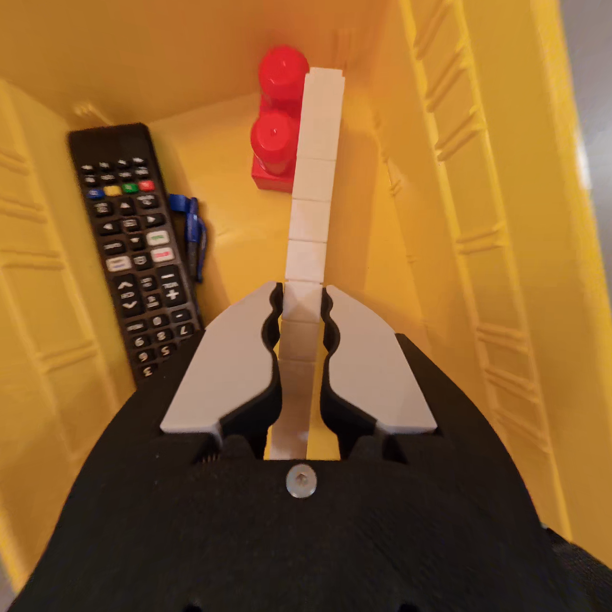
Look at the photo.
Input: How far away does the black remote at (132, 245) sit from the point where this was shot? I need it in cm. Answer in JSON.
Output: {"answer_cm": 14.7}
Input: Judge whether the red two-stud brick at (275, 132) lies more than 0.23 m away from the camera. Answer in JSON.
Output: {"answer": false}
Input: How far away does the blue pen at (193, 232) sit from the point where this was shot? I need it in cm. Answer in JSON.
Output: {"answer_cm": 16.6}
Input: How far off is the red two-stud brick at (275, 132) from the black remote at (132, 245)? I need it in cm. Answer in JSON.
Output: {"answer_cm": 10.1}
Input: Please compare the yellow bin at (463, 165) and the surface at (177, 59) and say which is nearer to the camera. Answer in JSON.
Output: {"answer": "yellow bin at (463, 165)"}
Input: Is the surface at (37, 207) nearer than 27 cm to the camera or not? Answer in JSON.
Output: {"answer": true}
